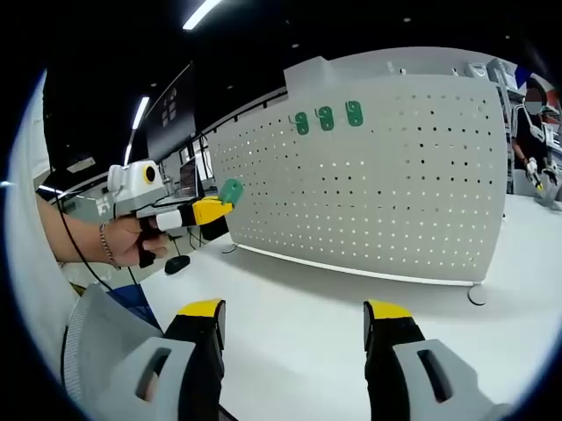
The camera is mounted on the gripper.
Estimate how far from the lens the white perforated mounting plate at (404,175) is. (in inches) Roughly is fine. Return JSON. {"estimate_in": 10}
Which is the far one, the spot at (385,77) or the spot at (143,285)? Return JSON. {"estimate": "spot at (143,285)"}
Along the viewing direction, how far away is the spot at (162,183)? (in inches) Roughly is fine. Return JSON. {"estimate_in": 9}
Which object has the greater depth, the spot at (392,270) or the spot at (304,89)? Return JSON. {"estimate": "spot at (304,89)"}
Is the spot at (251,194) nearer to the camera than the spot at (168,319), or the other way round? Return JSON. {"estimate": "spot at (168,319)"}
